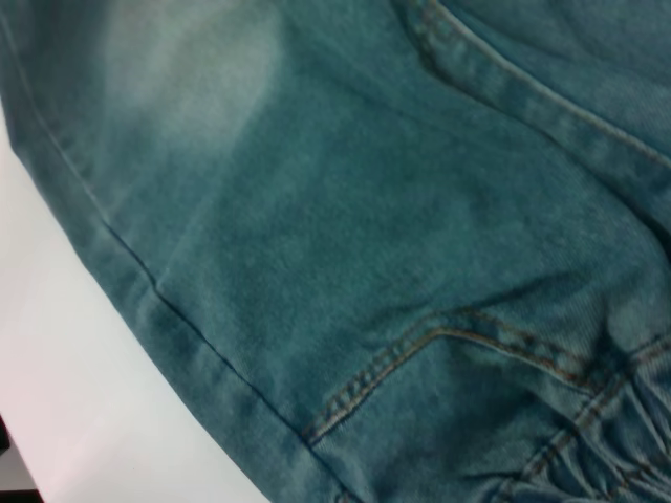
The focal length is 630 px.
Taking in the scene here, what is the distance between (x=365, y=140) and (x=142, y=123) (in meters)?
0.141

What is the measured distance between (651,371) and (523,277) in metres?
0.049

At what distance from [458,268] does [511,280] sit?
0.065 ft

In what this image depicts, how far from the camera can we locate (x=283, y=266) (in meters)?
0.274

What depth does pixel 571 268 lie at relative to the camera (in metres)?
0.216

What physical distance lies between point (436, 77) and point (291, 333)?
12.1cm

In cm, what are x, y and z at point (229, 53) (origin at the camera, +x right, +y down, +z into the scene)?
(-5.8, -10.2, 32.6)

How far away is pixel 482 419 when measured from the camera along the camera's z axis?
0.713 feet

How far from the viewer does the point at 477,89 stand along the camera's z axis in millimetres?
248

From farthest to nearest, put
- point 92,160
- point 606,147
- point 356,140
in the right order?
1. point 92,160
2. point 356,140
3. point 606,147

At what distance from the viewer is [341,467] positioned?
237 mm

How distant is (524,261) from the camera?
0.224m

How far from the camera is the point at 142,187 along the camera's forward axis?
0.330 meters

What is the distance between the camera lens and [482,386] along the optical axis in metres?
0.220

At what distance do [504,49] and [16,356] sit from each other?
0.948ft

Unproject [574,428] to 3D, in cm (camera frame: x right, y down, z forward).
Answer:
(7.4, 5.6, 20.4)

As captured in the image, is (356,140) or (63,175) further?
(63,175)

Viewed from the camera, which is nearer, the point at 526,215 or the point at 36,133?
the point at 526,215

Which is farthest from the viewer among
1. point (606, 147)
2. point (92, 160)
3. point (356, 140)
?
point (92, 160)

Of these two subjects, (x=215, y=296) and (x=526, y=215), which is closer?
(x=526, y=215)

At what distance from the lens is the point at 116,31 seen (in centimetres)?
37.4

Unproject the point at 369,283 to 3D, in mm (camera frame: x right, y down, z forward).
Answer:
(11, 12, 252)
